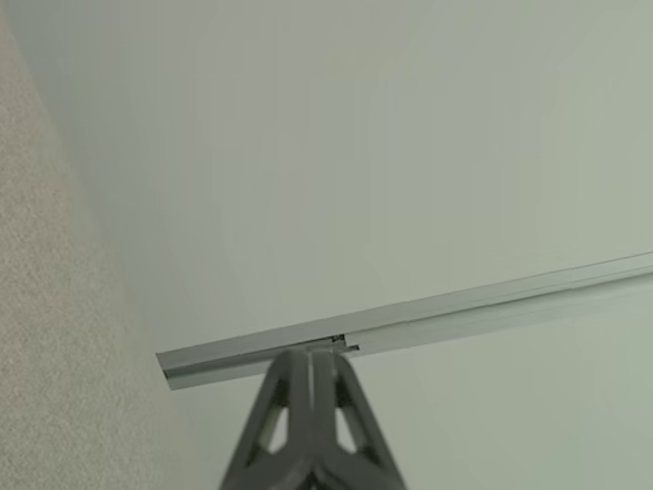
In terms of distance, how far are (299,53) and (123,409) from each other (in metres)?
0.460

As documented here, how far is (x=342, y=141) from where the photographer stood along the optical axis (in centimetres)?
74.6

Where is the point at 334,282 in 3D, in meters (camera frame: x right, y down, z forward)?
(0.009, 0.049, 0.812)

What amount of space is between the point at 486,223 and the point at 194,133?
367 mm

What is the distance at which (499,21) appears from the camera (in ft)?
2.332

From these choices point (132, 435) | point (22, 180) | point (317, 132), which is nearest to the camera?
point (22, 180)

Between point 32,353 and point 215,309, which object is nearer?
point 32,353

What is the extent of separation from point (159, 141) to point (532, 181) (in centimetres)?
44.0

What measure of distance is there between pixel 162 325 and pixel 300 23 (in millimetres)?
401

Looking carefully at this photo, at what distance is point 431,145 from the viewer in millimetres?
756

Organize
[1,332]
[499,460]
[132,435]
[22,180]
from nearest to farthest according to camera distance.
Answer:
[1,332]
[22,180]
[132,435]
[499,460]

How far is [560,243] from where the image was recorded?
31.89 inches

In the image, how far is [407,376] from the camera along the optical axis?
0.878 m

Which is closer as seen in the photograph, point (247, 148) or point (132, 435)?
point (132, 435)

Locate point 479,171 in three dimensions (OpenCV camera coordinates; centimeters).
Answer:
(18.1, -8.6, 77.0)

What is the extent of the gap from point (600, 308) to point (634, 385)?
0.149 meters

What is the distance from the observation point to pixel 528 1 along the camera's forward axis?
2.311ft

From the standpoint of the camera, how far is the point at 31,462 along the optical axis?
0.864ft

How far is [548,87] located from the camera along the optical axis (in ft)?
2.418

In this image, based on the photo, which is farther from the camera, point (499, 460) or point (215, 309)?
point (499, 460)

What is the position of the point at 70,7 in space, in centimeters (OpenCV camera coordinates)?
(-26.3, -24.3, 67.5)

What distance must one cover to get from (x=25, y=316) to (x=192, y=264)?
0.494 meters

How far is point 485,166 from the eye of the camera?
0.768m
